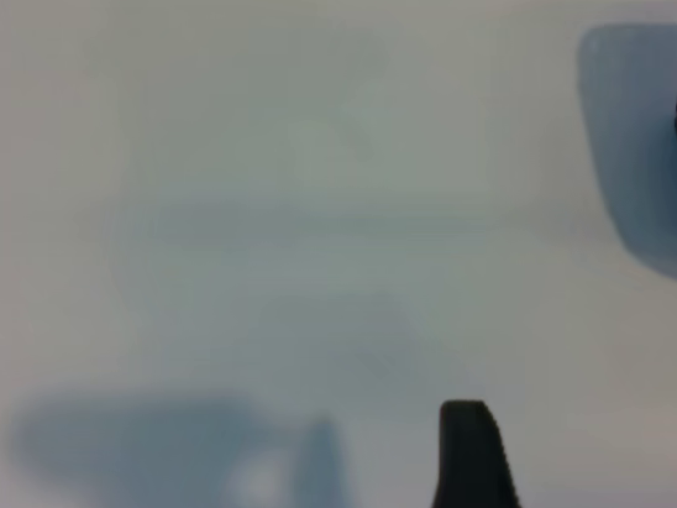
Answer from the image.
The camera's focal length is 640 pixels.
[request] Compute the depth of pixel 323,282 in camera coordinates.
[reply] 29.8 cm
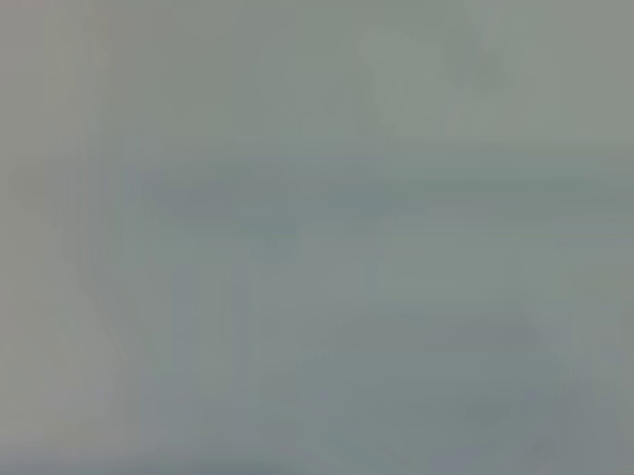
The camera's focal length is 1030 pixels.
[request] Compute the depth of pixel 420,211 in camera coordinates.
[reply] 31.0 cm
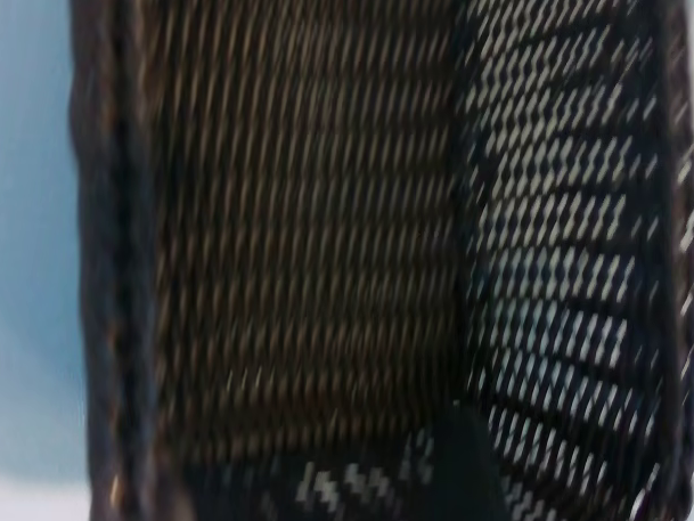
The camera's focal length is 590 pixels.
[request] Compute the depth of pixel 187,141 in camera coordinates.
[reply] 19.3 cm
